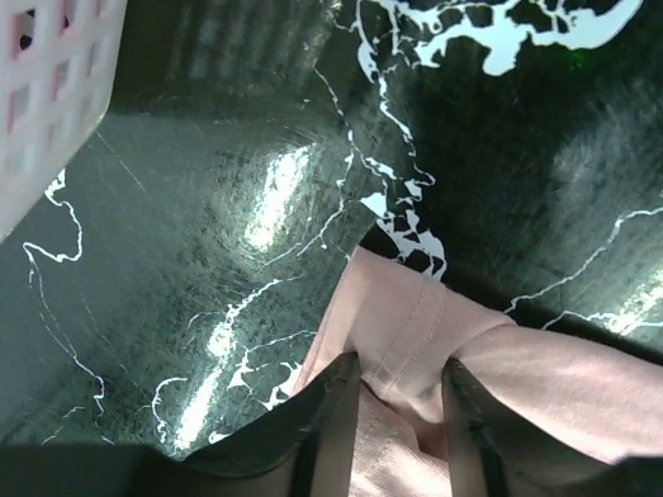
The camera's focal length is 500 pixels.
- tool tip to the pink cloth near (611, 405) (m): 0.06
- tool tip to the white perforated plastic basket near (58, 45) (m): 0.11
